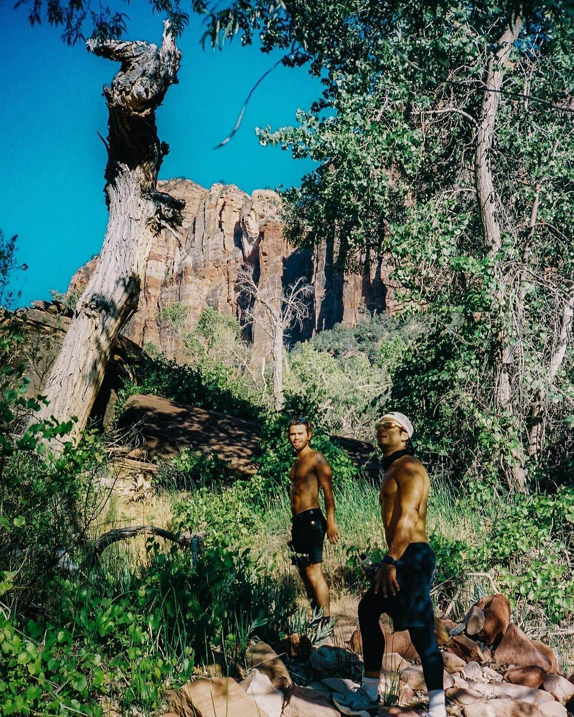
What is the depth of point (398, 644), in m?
4.125
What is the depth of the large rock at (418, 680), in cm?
366.6
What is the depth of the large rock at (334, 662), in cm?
386.9
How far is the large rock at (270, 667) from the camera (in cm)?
350.0
